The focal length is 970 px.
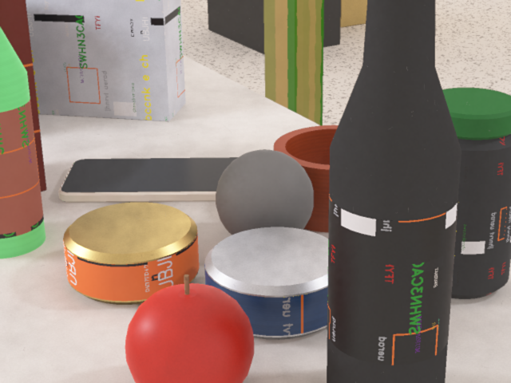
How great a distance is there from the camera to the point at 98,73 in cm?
90.4

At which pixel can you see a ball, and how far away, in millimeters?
[264,192], 622 millimeters

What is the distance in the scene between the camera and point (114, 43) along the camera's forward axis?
0.889m

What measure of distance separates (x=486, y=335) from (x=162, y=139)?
400 mm

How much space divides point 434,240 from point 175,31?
20.67 inches

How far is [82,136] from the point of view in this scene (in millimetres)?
874

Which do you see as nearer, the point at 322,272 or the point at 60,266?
the point at 322,272

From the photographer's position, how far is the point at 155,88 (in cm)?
89.7

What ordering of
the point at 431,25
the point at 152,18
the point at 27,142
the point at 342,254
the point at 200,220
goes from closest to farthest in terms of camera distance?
1. the point at 431,25
2. the point at 342,254
3. the point at 27,142
4. the point at 200,220
5. the point at 152,18

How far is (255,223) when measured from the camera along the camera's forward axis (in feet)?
2.056

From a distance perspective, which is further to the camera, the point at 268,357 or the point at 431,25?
the point at 268,357

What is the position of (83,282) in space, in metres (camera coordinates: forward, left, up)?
(0.592, 0.105, -0.056)

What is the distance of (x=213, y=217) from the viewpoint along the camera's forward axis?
0.709 m

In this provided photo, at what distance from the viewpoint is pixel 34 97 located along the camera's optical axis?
72.9 centimetres

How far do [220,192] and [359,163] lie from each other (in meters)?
0.227

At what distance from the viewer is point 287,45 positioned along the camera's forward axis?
212.7 centimetres

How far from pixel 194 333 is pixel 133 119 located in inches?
18.92

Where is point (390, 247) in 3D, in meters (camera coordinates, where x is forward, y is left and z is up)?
(0.432, -0.060, -0.025)
